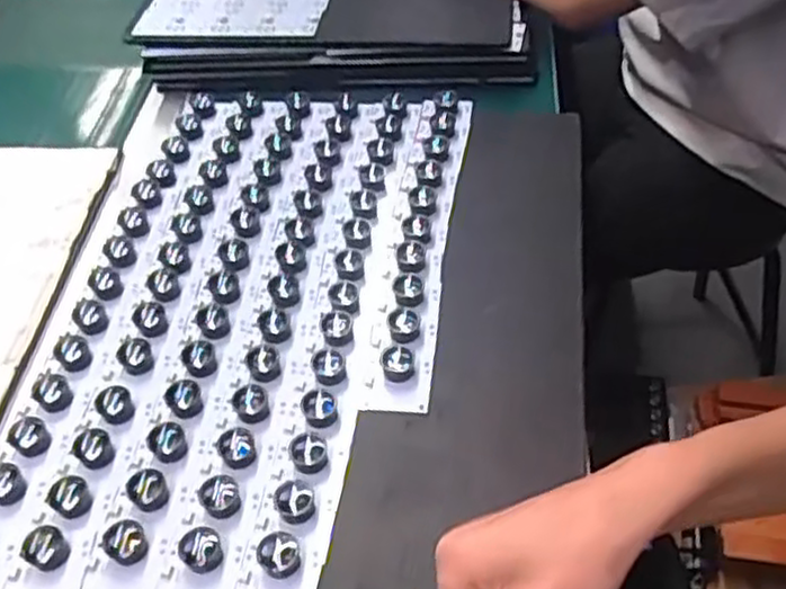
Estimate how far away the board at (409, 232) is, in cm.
61.9
